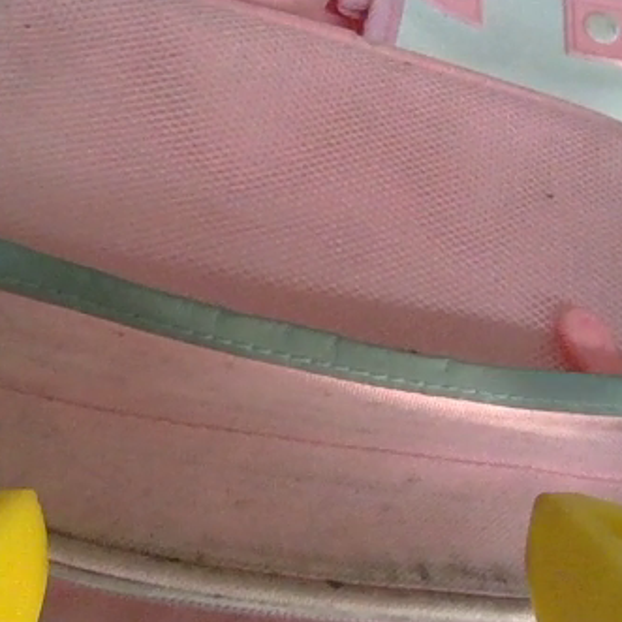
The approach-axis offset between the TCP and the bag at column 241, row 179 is 10.6 cm.
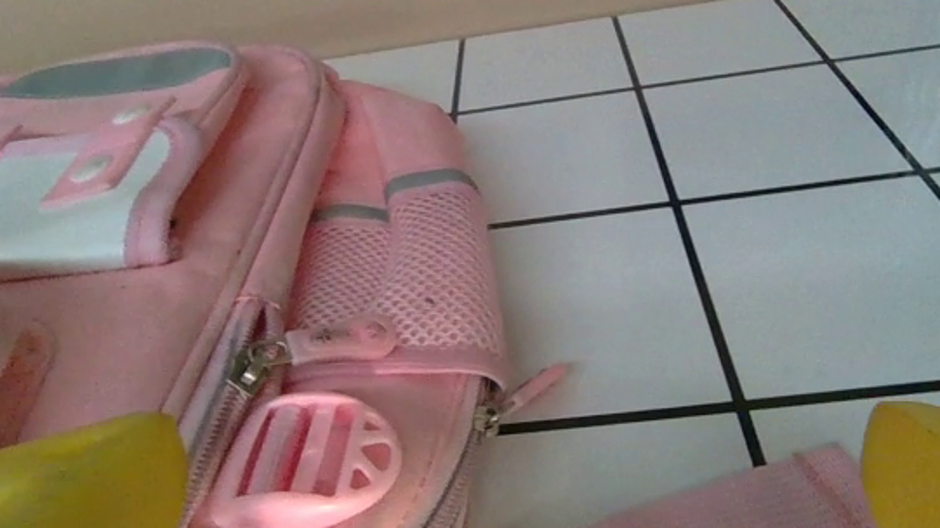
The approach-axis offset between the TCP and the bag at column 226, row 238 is 10.8 cm.
